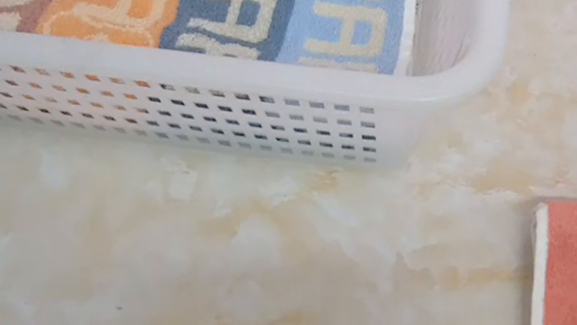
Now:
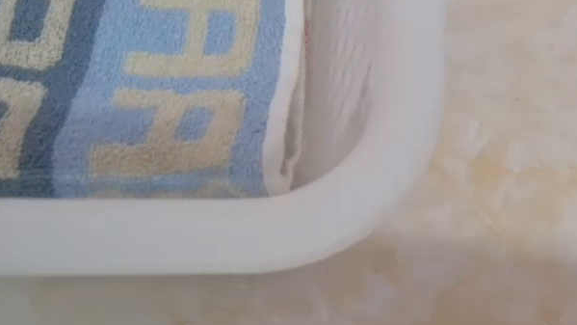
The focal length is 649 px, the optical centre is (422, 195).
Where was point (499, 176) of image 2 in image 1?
[525, 96]
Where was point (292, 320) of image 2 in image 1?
[399, 172]
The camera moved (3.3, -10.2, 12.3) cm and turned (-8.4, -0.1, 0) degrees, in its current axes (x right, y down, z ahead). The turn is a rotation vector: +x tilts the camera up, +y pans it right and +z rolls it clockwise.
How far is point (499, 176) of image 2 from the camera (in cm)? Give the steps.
In image 1: (525, 96)
Lens distortion: small, but non-square pixels can throw off triangulation
Depth by eye ≈ 24.4 cm
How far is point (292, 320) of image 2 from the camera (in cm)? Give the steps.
In image 1: (399, 172)
Lens distortion: small, but non-square pixels can throw off triangulation
Depth by eye ≈ 21.9 cm
